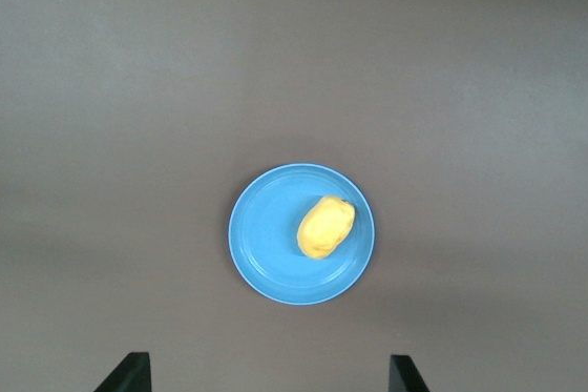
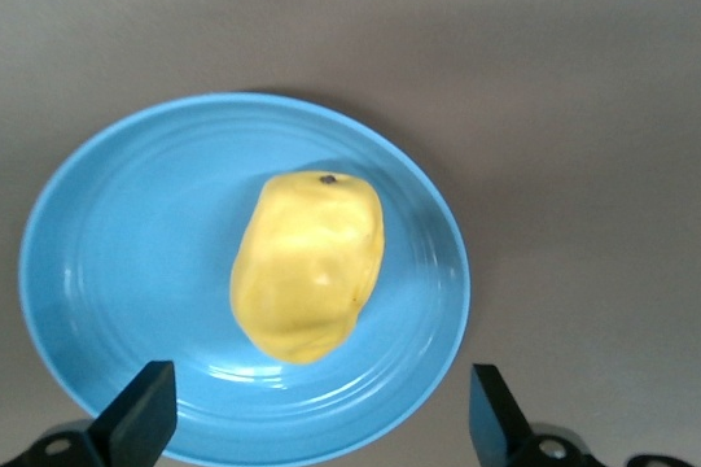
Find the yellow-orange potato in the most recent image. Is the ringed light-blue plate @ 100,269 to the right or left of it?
Left
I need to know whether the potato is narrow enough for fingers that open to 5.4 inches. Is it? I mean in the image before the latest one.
Yes
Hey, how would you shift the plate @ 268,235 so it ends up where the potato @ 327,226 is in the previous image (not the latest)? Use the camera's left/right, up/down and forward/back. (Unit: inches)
Right 3.1 inches, up 0.6 inches, back 1.6 inches
